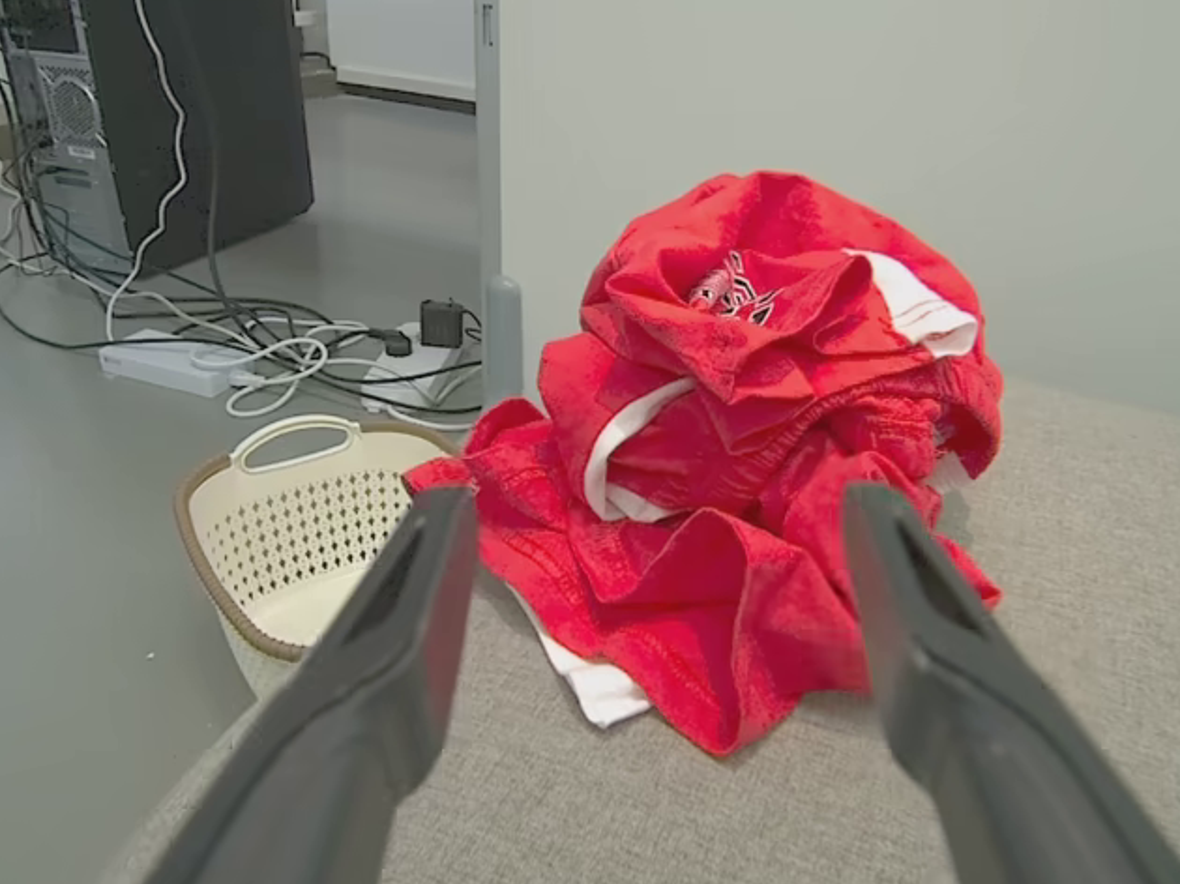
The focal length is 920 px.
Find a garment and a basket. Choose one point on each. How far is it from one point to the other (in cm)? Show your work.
Garment: at (768, 379), depth ≈ 26.4 cm
Basket: at (285, 523), depth ≈ 84.2 cm
Offset across the image ≈ 39.8 cm
Depth offset = 84.2 − 26.4 = 57.8 cm
Straight-line distance = √(offset across the image² + depth offset²) = √(39.8² + 57.8²) = 70.2 cm
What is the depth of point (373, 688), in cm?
7.6
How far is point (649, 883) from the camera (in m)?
0.233
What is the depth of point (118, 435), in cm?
112.5
